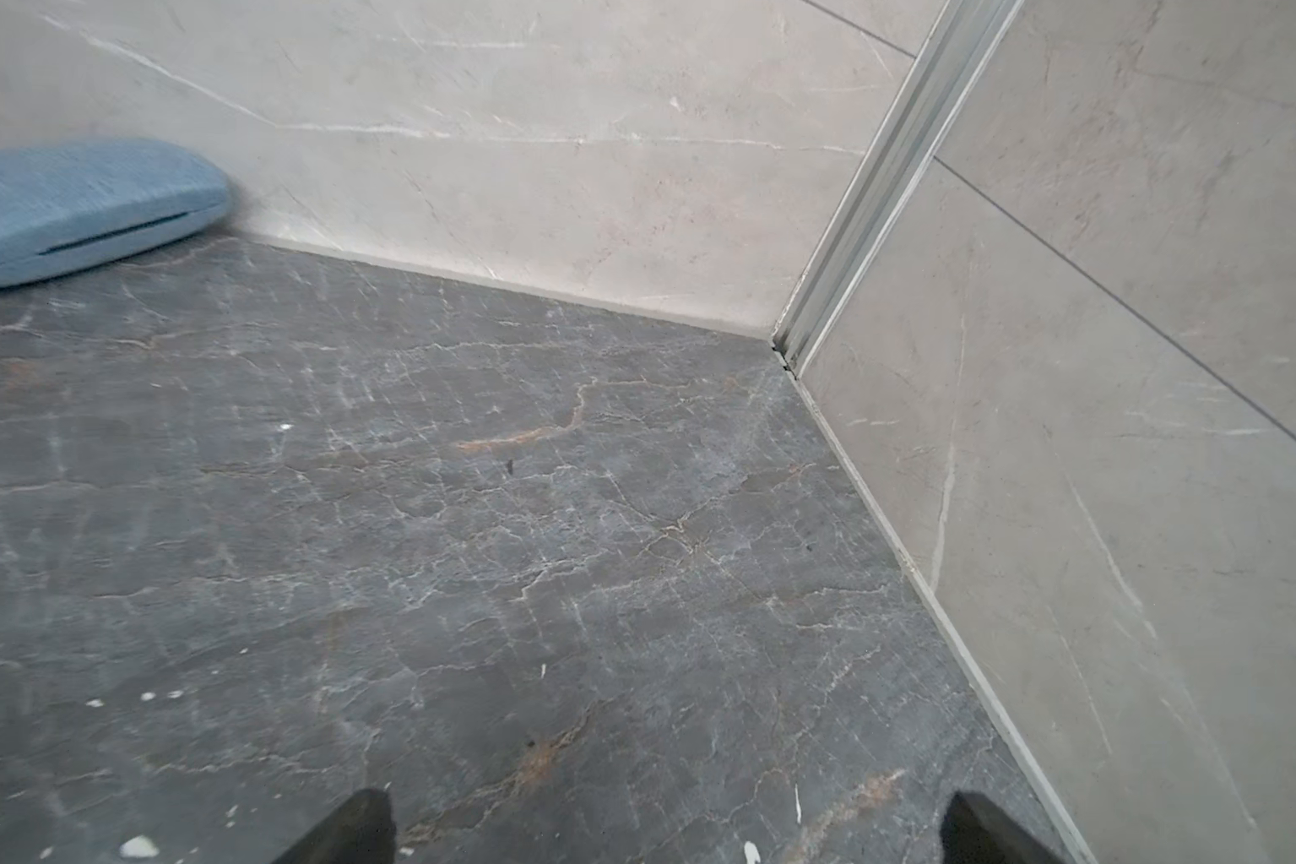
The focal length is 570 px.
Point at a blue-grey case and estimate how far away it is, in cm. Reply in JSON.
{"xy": [7, 218], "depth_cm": 26.4}
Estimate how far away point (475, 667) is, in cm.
24.4
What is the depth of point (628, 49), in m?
0.395
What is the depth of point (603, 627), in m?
0.279
